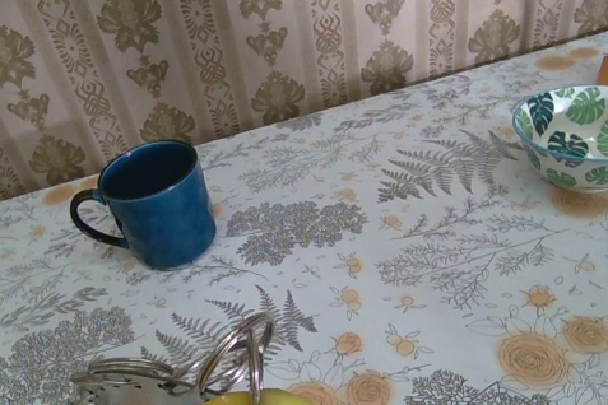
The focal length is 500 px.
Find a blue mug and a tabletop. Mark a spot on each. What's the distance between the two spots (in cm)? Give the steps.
Blue mug: pixel (154, 203), depth ≈ 39.5 cm
Tabletop: pixel (409, 260), depth ≈ 40.0 cm
Offset across the image ≈ 20.9 cm
Depth offset = 40.0 - 39.5 = 0.5 cm
Distance = √(offset across the image² + depth offset²) = √(20.9² + 0.5²) = 20.9 cm
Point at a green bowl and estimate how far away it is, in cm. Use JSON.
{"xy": [575, 133], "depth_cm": 45.0}
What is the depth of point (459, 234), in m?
0.41
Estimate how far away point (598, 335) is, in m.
0.32
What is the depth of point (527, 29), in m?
0.62
